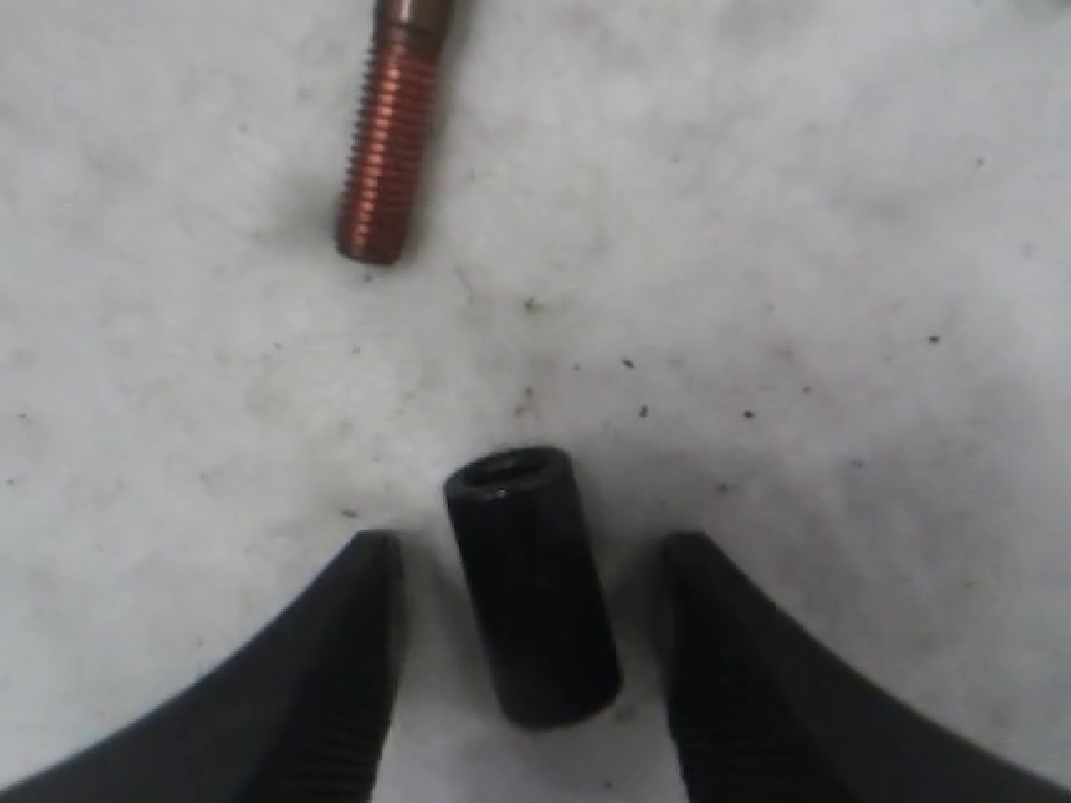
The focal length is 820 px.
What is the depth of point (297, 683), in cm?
7.7
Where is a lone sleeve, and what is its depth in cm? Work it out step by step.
Position in the image: (531, 588)
Endpoints: (500, 453), (571, 723)
Span in pixels = sqrt((571 - 500)**2 + (723 - 453)**2) = 279 px
Actual span ~ 3.8 cm
Depth = focal length * actual span / span in pixels = 820 * 3.8 / 279 = 11.2 cm
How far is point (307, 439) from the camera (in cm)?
12.0
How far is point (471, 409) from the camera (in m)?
0.119
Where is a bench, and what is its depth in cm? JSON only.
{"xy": [837, 250], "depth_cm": 11.6}
